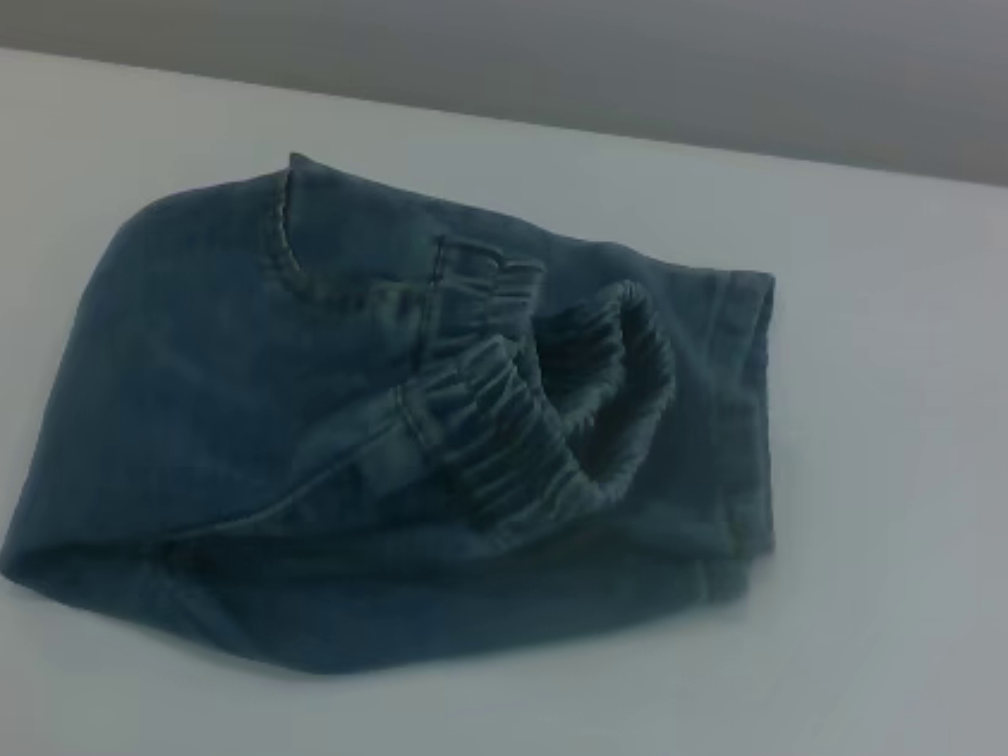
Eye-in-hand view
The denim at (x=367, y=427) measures thirty centimetres across.
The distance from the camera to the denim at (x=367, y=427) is fifty-six centimetres.
